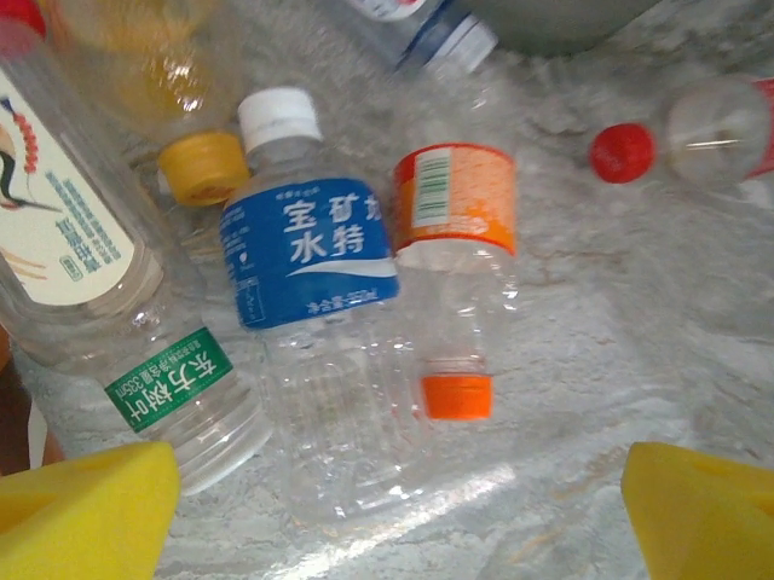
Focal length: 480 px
From the camera's view, does the white cap at <279, 117> add to the count of things on the gripper's right side?
Options: yes | no
Answer:
no
With pixel x growing to the right, is the x of the white cap at <279, 117> minus the x of the orange cap at <457, 398> positive or negative?
Options: positive | negative
Answer:
negative
If the green-label bottle at <169, 375> were knocked straight sideways toward the farther of the photo's left and right edges, which edge would it head for, right or left?
Options: left | right
Answer:
right
Seen from the reverse side of a transparent slide of this photo, which side of the orange cap at <457, 398> is the green-label bottle at <169, 375> on: right or left?
Options: left | right
Answer:
right
